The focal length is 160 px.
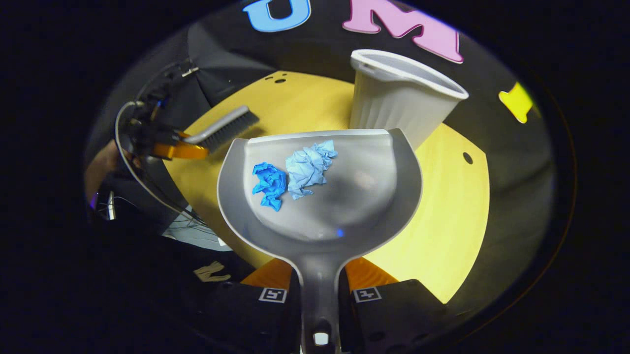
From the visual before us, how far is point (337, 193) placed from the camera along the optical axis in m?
0.15

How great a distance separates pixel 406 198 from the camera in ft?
0.40

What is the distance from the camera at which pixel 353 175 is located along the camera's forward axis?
155 mm

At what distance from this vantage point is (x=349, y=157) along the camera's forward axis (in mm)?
160

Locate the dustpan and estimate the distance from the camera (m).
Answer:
(344, 206), 0.146 m

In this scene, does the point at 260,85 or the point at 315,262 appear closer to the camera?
the point at 315,262

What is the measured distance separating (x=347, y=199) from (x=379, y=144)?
3.03 inches

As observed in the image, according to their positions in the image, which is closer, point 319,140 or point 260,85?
point 319,140

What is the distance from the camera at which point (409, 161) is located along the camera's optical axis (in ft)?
0.44

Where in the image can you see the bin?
(393, 103)

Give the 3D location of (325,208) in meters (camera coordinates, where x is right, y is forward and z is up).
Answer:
(0.009, 0.147, -0.029)

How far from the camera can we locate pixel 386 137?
0.522 ft

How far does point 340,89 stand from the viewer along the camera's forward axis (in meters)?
0.48

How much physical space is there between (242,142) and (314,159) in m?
0.09

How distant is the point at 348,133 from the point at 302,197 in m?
0.09

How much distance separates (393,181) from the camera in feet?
0.48

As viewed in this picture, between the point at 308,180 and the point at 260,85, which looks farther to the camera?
the point at 260,85

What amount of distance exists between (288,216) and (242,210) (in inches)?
1.83

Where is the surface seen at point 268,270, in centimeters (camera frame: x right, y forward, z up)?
(-3.4, 9.1, -7.2)
